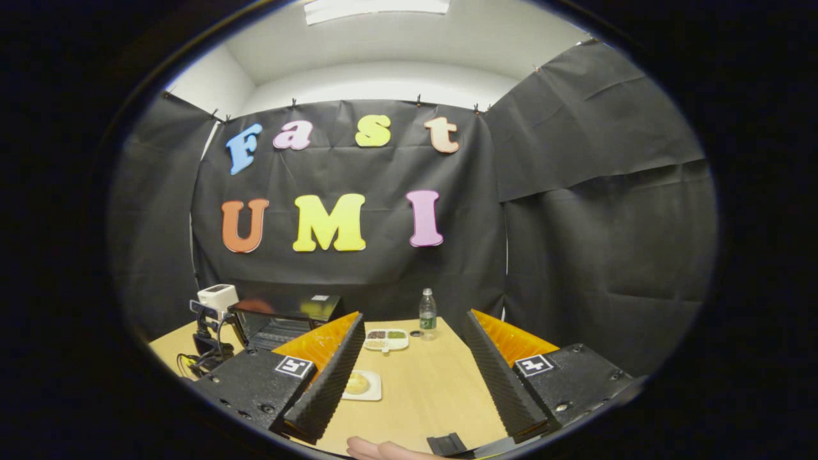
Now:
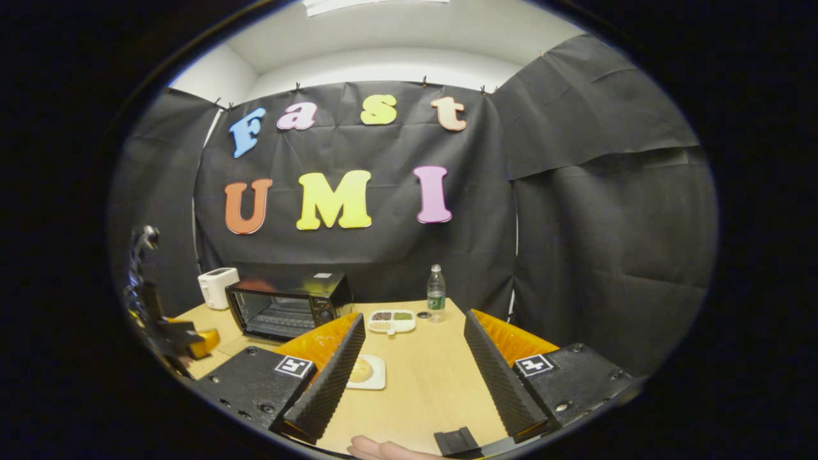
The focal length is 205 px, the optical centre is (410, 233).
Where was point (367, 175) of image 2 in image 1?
[361, 199]
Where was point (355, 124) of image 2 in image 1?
[350, 145]
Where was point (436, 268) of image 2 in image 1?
[427, 292]
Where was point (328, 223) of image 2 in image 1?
[324, 246]
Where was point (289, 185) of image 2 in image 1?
[286, 207]
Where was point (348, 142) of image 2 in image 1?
[343, 165]
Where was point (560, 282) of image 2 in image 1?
[548, 300]
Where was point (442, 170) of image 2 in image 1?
[434, 194]
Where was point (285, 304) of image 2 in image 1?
[284, 322]
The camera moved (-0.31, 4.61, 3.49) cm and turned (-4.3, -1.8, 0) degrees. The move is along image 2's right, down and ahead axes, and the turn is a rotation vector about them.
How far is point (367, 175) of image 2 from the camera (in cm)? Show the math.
Same point in image 1: (361, 199)
Lens distortion: too large to triangulate
Depth ≈ 89.7 cm
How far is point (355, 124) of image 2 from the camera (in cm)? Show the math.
Same point in image 1: (350, 145)
Lens distortion: too large to triangulate
Depth ≈ 90.4 cm
